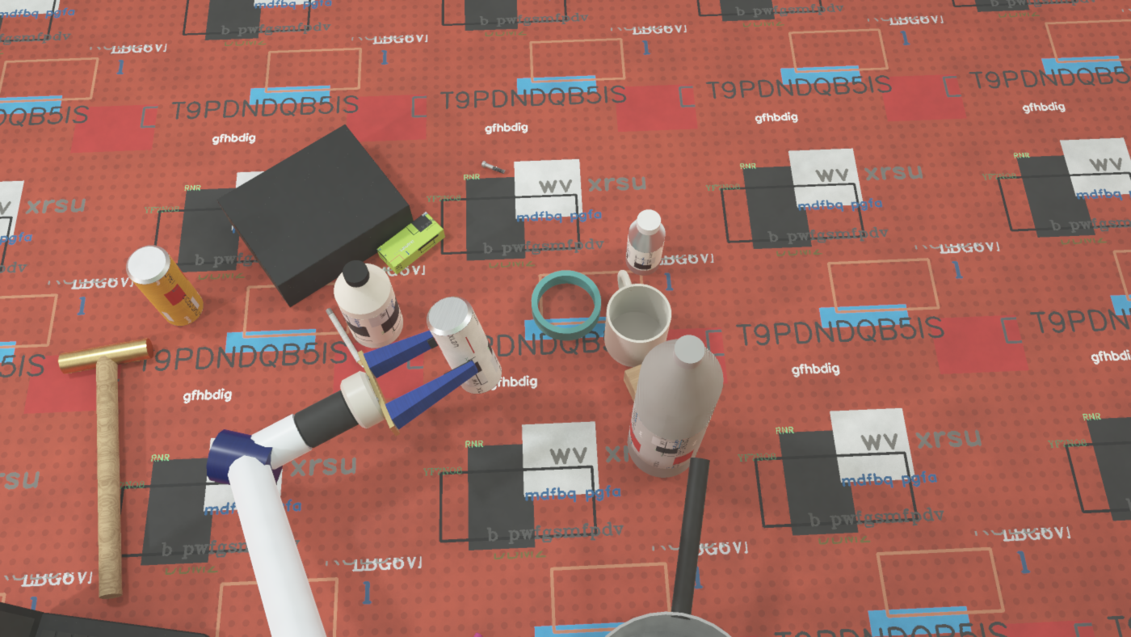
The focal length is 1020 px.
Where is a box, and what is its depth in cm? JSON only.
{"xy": [316, 213], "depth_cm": 134.8}
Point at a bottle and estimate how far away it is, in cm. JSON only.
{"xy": [368, 304], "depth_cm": 123.8}
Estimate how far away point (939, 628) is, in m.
1.196
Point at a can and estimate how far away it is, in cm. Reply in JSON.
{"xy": [165, 284], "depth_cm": 125.2}
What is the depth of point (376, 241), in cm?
137.2
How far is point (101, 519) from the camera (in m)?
1.224
